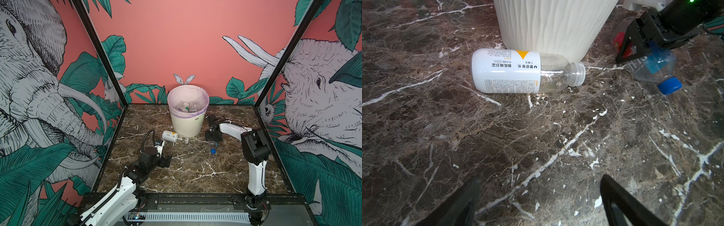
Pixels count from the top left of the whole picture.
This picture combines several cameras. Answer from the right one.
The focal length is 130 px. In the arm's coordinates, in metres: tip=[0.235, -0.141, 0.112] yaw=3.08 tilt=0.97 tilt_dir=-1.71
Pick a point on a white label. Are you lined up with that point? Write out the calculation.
White label: at (510, 70)
Where the gripper would land if lowered straight down: (529, 182)
Error right in the picture: about -0.037 m
Error up in the picture: about 0.138 m
Picture right, in the arm's axes = (cos(yaw), sin(yaw)) = (cos(3.08), sin(3.08)) = (-0.998, 0.062)
Picture up, in the arm's axes = (-sin(yaw), cos(yaw)) = (-0.062, -0.998)
Move = error right * picture right + error up * picture up = -0.037 * (-0.998, 0.062) + 0.138 * (-0.062, -0.998) = (0.028, -0.140) m
Target = tip + move = (0.235, -0.141) + (0.028, -0.140) = (0.263, -0.281) m
Length of the move = sqrt(0.028^2 + (-0.140)^2) = 0.143 m
Lined up (within 0.02 m)? 0.143 >= 0.02, so no
